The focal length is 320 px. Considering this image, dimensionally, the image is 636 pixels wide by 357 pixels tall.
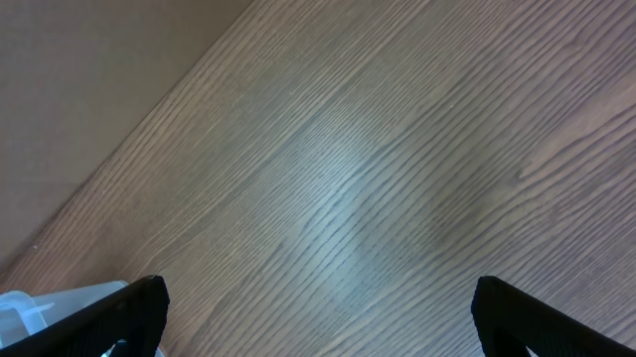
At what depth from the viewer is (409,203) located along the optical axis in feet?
1.179

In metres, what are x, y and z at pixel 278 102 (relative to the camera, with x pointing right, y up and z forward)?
(-0.045, 0.093, 0.400)

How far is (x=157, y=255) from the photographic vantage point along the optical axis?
0.424 meters

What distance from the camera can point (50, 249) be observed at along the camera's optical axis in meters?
0.462

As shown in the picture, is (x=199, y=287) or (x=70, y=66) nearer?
(x=70, y=66)

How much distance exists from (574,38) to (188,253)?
1.657 feet

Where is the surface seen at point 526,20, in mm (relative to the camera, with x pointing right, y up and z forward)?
(228, 170, 344)

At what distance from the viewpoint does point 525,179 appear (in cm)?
33.6

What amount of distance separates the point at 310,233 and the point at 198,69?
261mm

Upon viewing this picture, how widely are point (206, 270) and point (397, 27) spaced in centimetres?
37.7

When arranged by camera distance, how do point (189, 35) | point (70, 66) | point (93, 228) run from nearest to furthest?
point (70, 66), point (189, 35), point (93, 228)

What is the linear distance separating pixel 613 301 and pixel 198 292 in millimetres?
452

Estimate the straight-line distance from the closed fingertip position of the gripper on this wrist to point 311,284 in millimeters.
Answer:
298

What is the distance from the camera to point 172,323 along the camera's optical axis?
0.414 metres

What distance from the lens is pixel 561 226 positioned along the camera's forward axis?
1.069 feet

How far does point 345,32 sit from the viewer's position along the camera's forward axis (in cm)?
38.7

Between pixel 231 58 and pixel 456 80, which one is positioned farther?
pixel 231 58

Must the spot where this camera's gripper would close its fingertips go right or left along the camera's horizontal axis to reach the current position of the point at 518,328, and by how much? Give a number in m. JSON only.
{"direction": "right", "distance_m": 0.048}

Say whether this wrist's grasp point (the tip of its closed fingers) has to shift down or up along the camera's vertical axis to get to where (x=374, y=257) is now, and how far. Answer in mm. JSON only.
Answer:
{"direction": "down", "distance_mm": 56}

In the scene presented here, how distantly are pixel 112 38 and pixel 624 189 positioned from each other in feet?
1.754

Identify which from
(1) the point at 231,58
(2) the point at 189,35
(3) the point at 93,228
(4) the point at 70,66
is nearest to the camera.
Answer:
(4) the point at 70,66

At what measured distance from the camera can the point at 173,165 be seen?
1.399 feet

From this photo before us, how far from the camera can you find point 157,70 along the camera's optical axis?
1.299 ft

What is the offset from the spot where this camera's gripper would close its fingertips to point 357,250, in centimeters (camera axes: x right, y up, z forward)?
(4.8, -4.9, 27.4)

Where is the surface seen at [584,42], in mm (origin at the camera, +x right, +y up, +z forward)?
(280, 140, 331)

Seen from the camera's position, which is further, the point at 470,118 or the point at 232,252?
the point at 232,252

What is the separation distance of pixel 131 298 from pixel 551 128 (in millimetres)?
395
